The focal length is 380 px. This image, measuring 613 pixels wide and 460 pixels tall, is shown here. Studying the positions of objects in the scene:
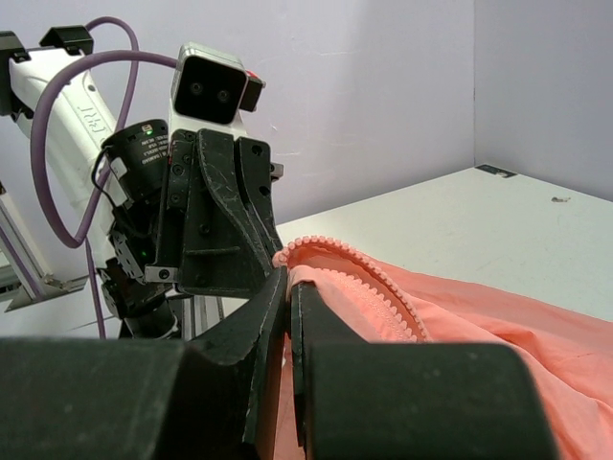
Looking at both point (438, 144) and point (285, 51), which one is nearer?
point (285, 51)

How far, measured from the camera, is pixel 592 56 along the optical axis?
624 mm

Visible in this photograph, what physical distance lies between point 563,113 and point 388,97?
343 mm

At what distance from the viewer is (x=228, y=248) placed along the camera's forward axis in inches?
7.93

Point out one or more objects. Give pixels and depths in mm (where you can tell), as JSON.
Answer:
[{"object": "zipper teeth", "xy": [369, 271], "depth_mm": 162}, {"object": "jacket", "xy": [498, 316]}]

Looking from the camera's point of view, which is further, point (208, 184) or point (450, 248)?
point (450, 248)

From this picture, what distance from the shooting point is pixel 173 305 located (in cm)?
61.8

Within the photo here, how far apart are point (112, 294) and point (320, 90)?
0.570 metres

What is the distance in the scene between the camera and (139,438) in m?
0.029

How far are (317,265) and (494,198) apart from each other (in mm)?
721

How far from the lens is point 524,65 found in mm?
750

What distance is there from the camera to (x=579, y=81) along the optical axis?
65.7 cm

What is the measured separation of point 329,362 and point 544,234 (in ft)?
2.292

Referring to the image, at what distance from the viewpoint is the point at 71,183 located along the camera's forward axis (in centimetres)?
40.6

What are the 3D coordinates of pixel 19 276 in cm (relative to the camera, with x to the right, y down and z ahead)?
(-57.0, 8.1, 73.6)

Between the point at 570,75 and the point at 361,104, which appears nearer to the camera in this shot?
the point at 570,75

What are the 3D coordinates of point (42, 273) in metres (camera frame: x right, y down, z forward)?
(-0.543, 0.078, 0.762)

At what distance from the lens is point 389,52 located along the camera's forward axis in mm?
802
